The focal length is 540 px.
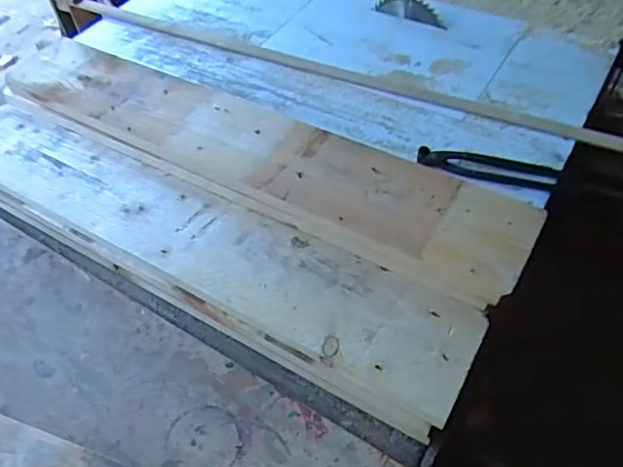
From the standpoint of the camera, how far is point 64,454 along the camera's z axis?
540 mm

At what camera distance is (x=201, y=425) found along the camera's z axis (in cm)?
58.3

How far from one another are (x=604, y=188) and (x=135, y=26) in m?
1.40

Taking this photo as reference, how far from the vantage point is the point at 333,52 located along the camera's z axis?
107.3 centimetres

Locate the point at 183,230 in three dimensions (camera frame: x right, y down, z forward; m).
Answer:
(-0.161, -0.003, 0.676)

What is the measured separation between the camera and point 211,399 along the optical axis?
0.60 m

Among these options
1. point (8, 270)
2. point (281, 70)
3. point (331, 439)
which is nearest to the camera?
point (331, 439)

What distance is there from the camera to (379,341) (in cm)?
56.5

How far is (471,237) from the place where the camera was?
1.982 feet

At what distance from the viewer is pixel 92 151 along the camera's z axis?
2.574 ft

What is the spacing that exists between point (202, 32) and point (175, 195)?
58.2 centimetres

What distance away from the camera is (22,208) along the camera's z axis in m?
0.76

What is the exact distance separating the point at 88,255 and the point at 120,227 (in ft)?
0.27

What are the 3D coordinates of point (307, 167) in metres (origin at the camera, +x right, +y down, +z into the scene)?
(-0.005, -0.081, 0.673)

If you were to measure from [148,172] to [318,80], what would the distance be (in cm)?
40.9

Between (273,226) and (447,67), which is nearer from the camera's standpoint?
(273,226)

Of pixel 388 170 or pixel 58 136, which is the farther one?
pixel 58 136

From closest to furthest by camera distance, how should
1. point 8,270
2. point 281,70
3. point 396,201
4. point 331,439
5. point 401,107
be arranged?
point 331,439
point 396,201
point 8,270
point 401,107
point 281,70

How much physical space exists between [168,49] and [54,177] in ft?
1.53

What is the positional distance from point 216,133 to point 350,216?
0.23 meters

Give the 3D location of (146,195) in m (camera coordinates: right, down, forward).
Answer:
(-0.223, -0.052, 0.721)

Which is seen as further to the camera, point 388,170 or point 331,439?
point 388,170

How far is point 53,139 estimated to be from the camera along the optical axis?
811 mm
